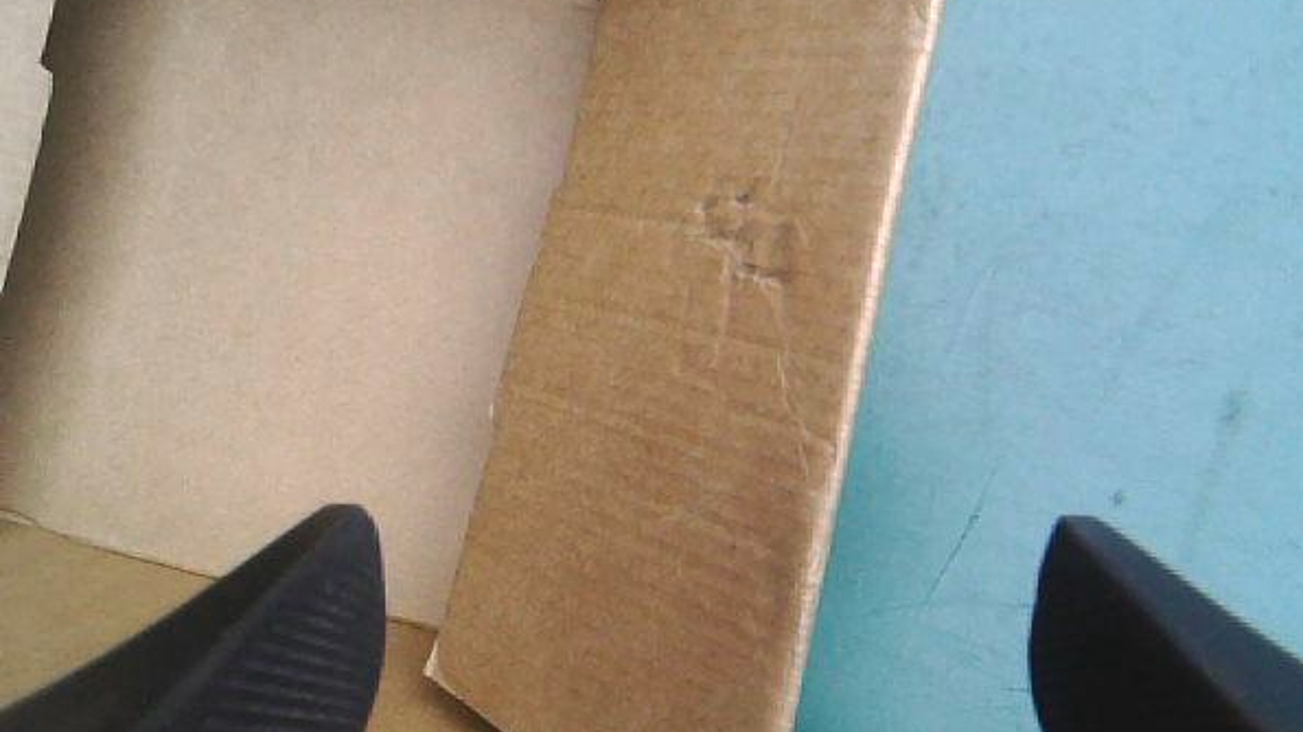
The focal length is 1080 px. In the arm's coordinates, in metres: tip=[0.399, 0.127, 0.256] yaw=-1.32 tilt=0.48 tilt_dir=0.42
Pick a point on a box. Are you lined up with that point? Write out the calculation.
Box: at (460, 200)
Spot straight below the gripper: (734, 535)
Offset right in the picture ~ -0.083 m
Offset up in the picture ~ 0.079 m
Picture right, in the arm's axes = (cos(yaw), sin(yaw)) = (cos(-1.32), sin(-1.32)) = (0.248, -0.969)
Picture up, in the arm's axes = (-sin(yaw), cos(yaw)) = (0.969, 0.248)
Move = offset right * picture right + offset up * picture up = -0.083 * (0.248, -0.969) + 0.079 * (0.969, 0.248) = (0.056, 0.100) m
Goal = tip + move = (0.399, 0.127) + (0.056, 0.100) = (0.455, 0.227) m
Distance to move = sqrt(0.056**2 + 0.100**2) = 0.115 m
Lined up (within 0.02 m)? 0.115 >= 0.02, so no
